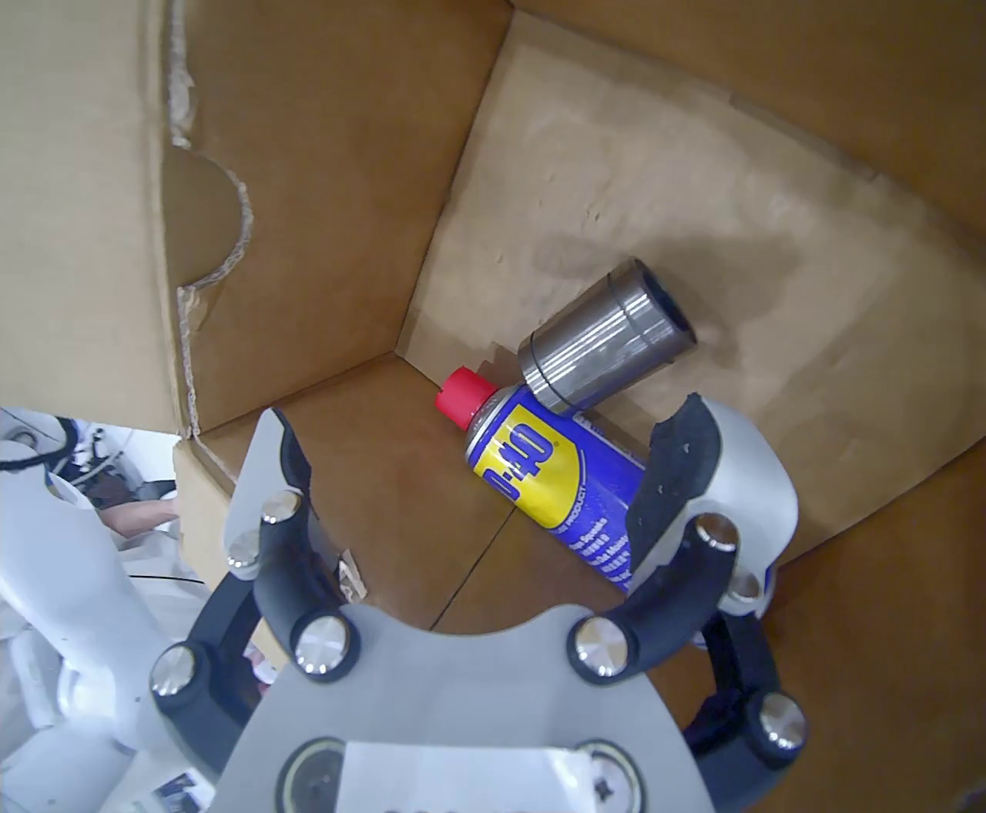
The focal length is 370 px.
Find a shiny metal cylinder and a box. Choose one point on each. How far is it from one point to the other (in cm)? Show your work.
Shiny metal cylinder: pixel (625, 329), depth: about 15.6 cm
Box: pixel (313, 210), depth: about 15.6 cm
Offset across the image: about 14.3 cm
Depth offset = 15.6 - 15.6 = 0.0 cm
Straight-line distance = sqrt(offset across the image^2 + depth offset^2) = sqrt(14.3^2 + 0.0^2) = 14.3 cm
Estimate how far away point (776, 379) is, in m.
0.172
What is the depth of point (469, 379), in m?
0.222
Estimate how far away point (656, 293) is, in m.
0.169
